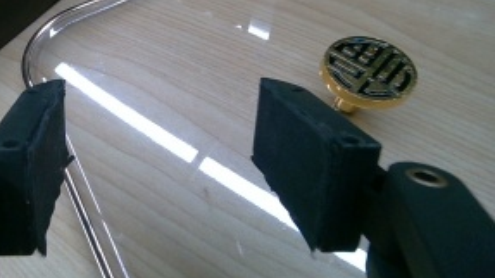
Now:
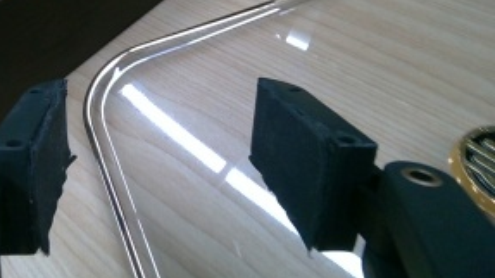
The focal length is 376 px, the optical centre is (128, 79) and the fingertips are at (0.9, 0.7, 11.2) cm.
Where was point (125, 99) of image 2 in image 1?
[60, 55]
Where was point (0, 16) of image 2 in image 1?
out of view
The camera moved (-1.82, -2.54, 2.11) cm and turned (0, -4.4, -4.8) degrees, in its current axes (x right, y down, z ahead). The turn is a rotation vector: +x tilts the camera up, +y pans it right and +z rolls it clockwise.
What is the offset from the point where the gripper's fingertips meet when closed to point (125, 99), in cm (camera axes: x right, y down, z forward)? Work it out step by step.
Match in image 1: (60, 55)
Lens distortion: small
Corrected for the turn = (60, 55) rotated by (0, 4.4, 4.8) degrees = (92, 51)
Parallax in y = 51 - 99 = -48 px
Pixels from centre = 51 - 79 = -28 px
Depth = (focal length * move down - pixels from centre * move ahead) / parallax = (376 * (-2.54) - (-28) * 2.11) / (-48) = (-955.04 - (-59.08)) / (-48) = -895.96 / (-48) = 18.7 cm
Right of the camera = (x - centre x) * depth / focal length = (125 - 128) * 18.7 / 376 = -0.1 cm
Down from the camera = (y - centre y) * depth / focal length = (99 - 79) * 18.7 / 376 = 1.0 cm
From the fingertips = (right, down, depth) - fingertips = (-0.1, 1.0, 18.7) - (0.9, 0.7, 11.2) = (-1.0, 0.3, 7.5) cm
Between the fingers? no
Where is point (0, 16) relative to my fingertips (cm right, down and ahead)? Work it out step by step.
Match in image 1: out of view, so can't triangulate
Estimated depth ~ 15.5 cm
Right of the camera = (x - centre x) * depth / focal length = (0 - 128) * 15.5 / 376 = -5.3 cm
Down from the camera = (y - centre y) * depth / focal length = (16 - 79) * 15.5 / 376 = -2.6 cm
From the fingertips = (right, down, depth) - fingertips = (-5.3, -2.6, 15.5) - (0.9, 0.7, 11.2) = (-6.2, -3.3, 4.3) cm
Between the fingers? no
